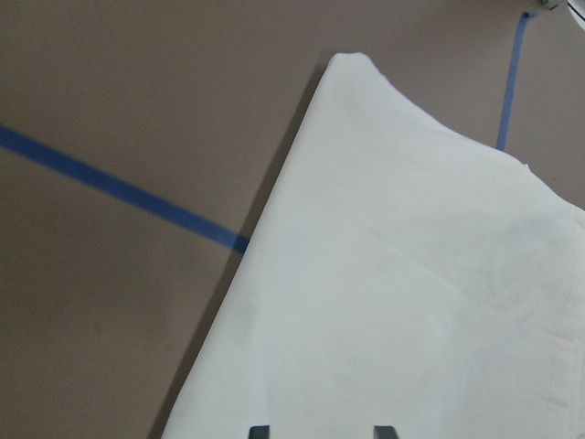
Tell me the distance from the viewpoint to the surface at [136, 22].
240 millimetres
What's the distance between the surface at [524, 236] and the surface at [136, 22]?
331 millimetres
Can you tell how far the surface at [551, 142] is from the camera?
403 millimetres
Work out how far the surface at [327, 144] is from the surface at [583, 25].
401 millimetres
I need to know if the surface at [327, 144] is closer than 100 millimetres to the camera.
No
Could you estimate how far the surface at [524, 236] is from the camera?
357 millimetres
